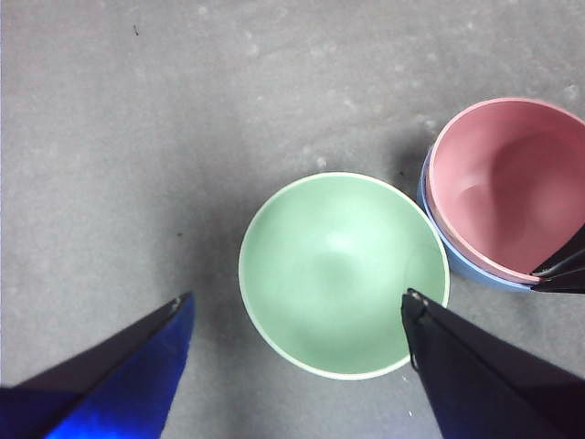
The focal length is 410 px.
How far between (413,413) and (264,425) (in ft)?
0.389

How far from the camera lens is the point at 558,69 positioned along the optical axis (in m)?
0.474

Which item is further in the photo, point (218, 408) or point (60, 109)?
point (60, 109)

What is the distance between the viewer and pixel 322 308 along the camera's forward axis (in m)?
0.348

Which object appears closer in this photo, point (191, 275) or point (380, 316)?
point (380, 316)

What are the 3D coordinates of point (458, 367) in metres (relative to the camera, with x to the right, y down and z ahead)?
(0.037, 0.034, 0.096)

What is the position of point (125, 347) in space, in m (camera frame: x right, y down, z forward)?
(-0.039, 0.029, 0.093)

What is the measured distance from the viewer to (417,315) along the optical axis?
0.118m

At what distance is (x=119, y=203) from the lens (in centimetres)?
39.4

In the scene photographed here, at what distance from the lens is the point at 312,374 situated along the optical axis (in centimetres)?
34.1

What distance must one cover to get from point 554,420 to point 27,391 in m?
0.082

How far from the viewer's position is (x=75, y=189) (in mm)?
397

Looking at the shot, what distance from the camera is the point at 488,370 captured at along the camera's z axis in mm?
84

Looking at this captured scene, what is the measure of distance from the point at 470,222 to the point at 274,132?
212 millimetres

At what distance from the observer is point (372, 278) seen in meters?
0.355

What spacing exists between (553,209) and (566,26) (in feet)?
0.930

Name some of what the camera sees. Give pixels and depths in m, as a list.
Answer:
- green bowl (343, 275): 0.362 m
- red bowl (503, 187): 0.393 m

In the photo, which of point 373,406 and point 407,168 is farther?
point 407,168
